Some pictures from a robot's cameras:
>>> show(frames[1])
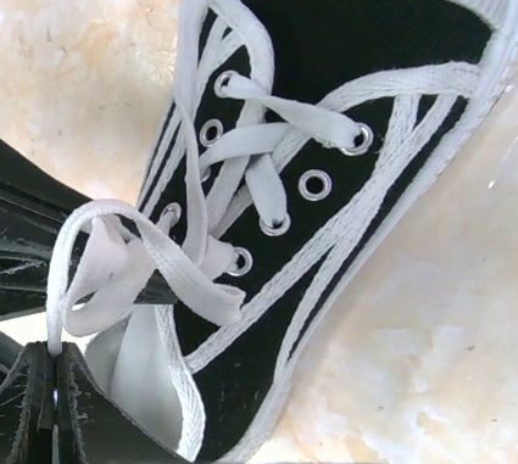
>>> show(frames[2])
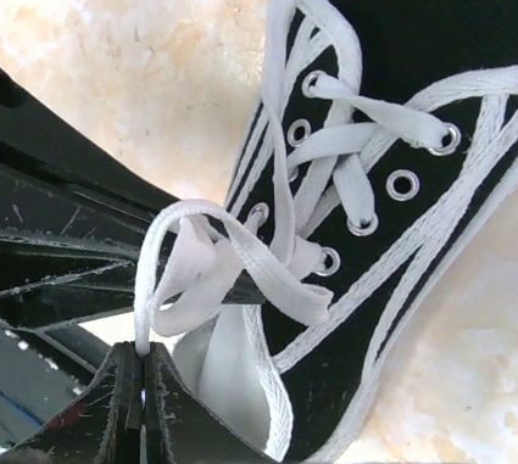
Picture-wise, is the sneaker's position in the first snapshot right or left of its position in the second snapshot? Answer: left
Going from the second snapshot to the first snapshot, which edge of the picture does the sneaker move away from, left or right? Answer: right
